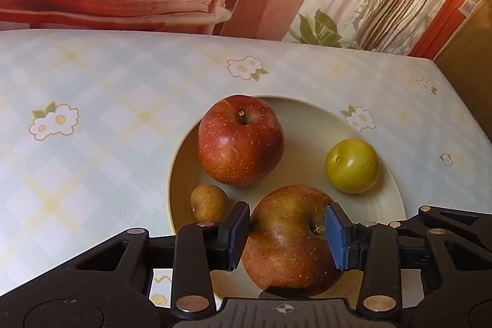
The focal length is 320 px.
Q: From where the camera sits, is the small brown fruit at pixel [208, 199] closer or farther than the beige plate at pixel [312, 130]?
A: closer
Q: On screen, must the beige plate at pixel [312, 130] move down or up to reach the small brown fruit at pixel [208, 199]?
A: down
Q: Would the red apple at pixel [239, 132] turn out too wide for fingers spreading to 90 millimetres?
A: Nope.
